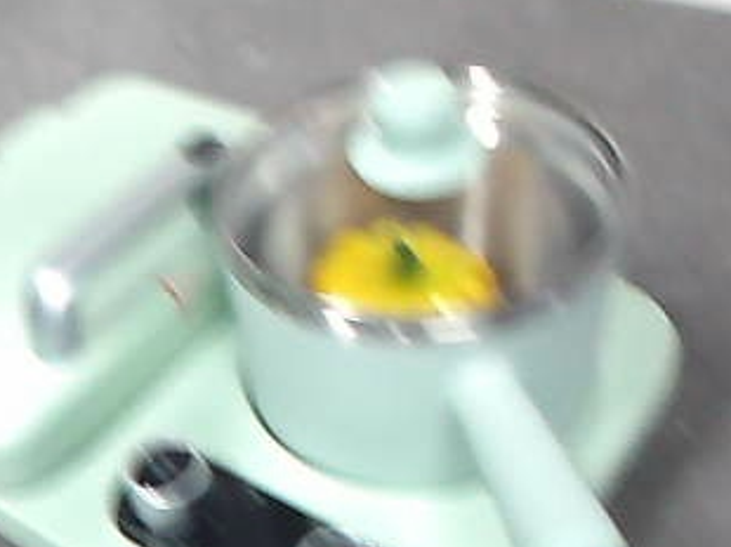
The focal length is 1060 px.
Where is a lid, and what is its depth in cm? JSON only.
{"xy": [366, 232], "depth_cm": 46.5}
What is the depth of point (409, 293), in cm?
42.7
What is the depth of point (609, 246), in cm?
38.2
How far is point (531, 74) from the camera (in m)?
0.74
